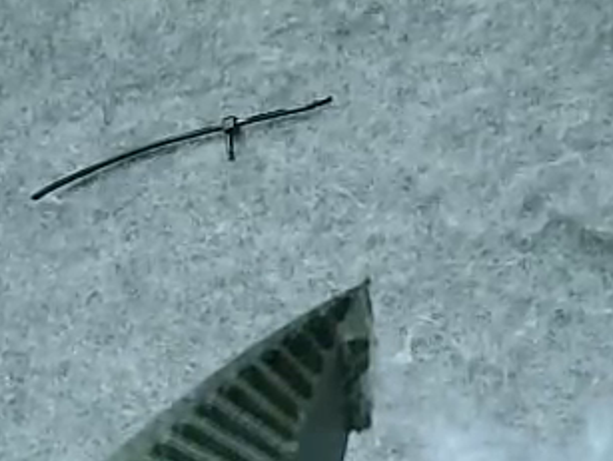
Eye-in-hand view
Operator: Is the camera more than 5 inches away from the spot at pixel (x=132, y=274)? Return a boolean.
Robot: True
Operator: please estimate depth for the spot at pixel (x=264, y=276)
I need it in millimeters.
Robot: 285
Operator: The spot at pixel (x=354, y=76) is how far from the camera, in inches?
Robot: 10.7
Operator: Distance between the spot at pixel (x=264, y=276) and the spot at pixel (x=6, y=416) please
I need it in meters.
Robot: 0.106
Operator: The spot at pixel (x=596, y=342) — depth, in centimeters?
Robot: 24.7
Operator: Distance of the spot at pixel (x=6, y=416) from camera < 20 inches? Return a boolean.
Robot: True
